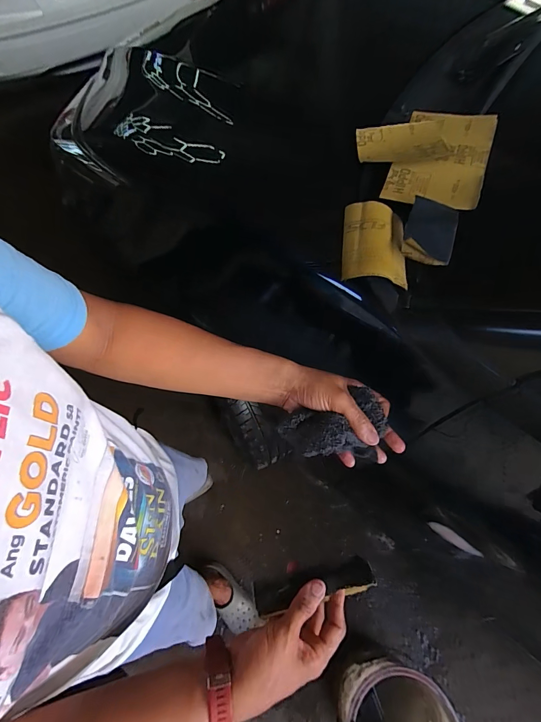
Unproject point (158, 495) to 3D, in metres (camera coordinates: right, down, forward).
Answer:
(-0.146, 0.175, 0.446)

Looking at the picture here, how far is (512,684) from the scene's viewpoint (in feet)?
3.987

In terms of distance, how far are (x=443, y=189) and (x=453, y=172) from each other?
0.136 feet

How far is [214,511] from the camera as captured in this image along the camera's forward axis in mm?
1398

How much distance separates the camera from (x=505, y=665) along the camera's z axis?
1244 mm

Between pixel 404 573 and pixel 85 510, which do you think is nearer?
pixel 85 510

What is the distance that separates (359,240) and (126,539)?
1.628 ft

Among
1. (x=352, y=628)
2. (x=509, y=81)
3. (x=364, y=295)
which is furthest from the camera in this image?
(x=352, y=628)

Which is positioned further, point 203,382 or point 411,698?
point 411,698

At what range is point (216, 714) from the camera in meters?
0.319

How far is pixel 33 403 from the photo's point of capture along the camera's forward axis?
0.839 feet

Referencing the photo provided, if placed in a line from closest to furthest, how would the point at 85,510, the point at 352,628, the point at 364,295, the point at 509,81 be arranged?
the point at 85,510 < the point at 364,295 < the point at 509,81 < the point at 352,628

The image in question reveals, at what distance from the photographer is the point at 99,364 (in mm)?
412

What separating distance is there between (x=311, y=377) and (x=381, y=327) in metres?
0.172

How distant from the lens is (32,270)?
0.311 m

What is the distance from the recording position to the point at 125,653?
1.623 ft

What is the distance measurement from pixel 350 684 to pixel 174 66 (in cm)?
175.3

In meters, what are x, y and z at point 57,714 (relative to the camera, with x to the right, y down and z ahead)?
(-0.196, 0.325, 0.315)

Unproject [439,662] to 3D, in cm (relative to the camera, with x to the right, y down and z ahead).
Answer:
(60.4, 107.4, 121.9)

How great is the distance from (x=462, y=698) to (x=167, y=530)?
1453 mm

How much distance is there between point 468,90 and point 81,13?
2003 mm

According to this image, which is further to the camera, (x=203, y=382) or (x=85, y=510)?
(x=203, y=382)

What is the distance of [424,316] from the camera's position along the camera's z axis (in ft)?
1.562
